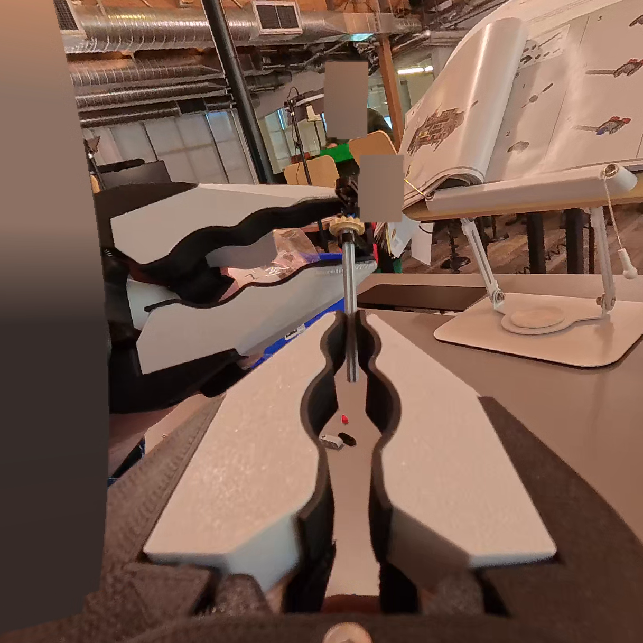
From the camera's viewpoint, the closer of pixel (618, 166) and pixel (192, 512) is pixel (192, 512).
Measured in 3D, the distance from pixel (618, 166) to pixel (239, 449) is 0.411 metres.
In this image, the depth of pixel (508, 529) is roughly 0.063 metres.
The estimated depth of pixel (411, 304) from the camera is 0.706 metres.
The actual distance between pixel (411, 304) and pixel (346, 473) is close to 0.402 metres.
